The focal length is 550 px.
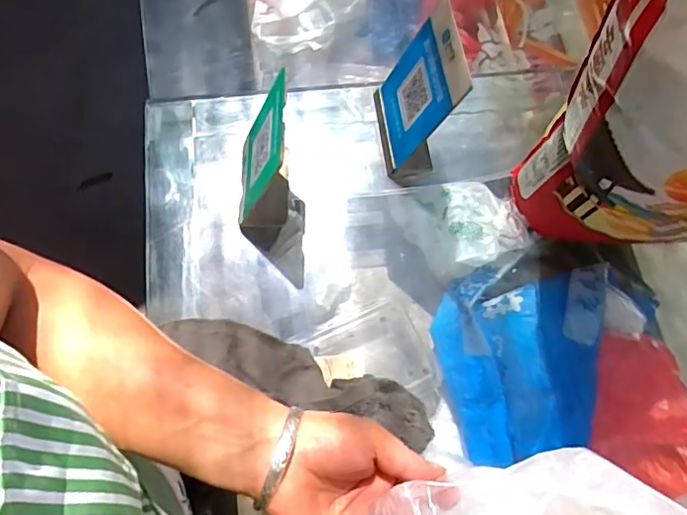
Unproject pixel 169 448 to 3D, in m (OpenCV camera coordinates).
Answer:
(-0.102, 0.112, 0.331)

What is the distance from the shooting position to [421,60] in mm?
612

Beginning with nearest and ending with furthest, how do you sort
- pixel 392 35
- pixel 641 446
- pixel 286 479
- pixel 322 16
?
pixel 286 479 → pixel 641 446 → pixel 322 16 → pixel 392 35

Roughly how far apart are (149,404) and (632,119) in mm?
415

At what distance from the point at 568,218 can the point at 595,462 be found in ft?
0.992

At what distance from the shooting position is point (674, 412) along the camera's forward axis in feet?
1.958

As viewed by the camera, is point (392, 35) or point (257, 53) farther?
point (392, 35)

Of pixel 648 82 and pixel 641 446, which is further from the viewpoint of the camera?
pixel 641 446

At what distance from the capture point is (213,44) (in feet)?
2.605

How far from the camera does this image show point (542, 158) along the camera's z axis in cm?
60.2

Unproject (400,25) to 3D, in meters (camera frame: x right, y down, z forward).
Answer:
(0.099, -0.405, 0.956)

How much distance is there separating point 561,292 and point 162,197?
49.1cm

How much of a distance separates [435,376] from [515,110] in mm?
388

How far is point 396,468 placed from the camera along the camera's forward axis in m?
0.344

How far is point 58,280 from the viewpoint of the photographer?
36.3cm

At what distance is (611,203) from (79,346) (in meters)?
0.473

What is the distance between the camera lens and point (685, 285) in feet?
4.959

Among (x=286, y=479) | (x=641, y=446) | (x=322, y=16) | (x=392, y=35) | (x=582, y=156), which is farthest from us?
(x=392, y=35)

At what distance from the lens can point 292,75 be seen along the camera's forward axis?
2.510 feet

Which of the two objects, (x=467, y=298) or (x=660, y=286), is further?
(x=660, y=286)

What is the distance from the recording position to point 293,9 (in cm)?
82.1

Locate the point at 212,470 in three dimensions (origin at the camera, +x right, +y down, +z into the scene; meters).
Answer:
(-0.076, 0.125, 0.329)

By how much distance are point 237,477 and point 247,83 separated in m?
0.576
